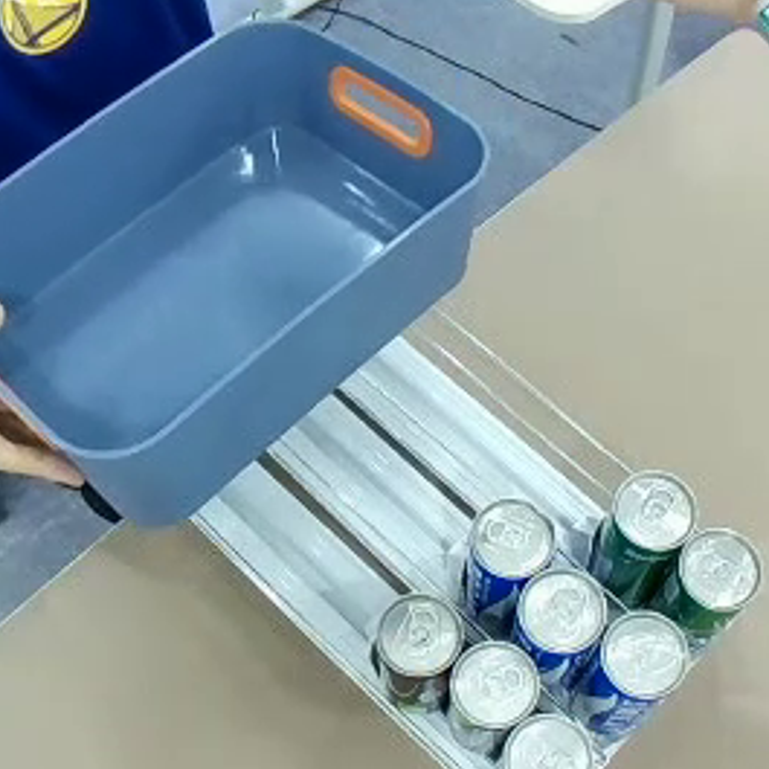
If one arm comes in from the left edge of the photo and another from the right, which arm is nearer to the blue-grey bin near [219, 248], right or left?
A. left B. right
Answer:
A
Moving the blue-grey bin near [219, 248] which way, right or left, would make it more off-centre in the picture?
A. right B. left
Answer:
B
